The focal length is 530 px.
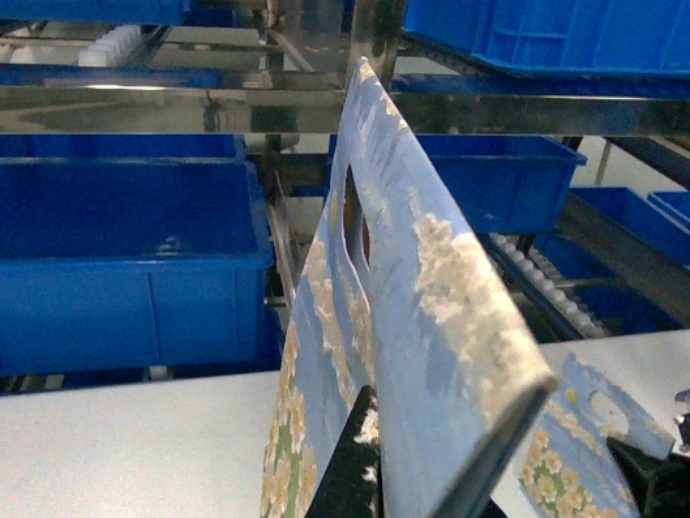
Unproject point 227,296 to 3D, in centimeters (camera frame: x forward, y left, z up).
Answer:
(62.2, 14.0, -4.5)

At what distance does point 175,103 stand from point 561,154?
929 mm

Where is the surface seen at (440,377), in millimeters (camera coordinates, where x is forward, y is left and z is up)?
(67, -12, -15)

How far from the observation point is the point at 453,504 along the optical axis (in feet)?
0.198

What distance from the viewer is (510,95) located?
0.460 metres

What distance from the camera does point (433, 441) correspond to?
2.48 inches

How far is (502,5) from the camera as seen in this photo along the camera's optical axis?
451mm

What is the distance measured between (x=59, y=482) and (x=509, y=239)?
0.936m

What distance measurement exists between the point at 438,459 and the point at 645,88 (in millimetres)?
554

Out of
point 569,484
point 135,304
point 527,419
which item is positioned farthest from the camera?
point 135,304

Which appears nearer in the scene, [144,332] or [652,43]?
[652,43]

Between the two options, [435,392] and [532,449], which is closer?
[435,392]

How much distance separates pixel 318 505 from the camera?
6.6 cm

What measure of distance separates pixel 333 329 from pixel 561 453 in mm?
404

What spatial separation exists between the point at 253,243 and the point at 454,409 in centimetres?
60.5

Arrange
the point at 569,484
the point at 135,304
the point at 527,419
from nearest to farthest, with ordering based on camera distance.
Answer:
the point at 527,419, the point at 569,484, the point at 135,304

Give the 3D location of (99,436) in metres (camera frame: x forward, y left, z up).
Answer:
(0.539, 0.261, -0.189)

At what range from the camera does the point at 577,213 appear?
46.32 inches

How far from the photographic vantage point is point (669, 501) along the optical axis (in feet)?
1.124

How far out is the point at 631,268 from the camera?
3.361 feet

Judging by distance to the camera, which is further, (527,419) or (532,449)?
(532,449)

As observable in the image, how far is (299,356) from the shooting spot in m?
0.172

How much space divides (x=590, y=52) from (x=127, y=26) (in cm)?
49.8
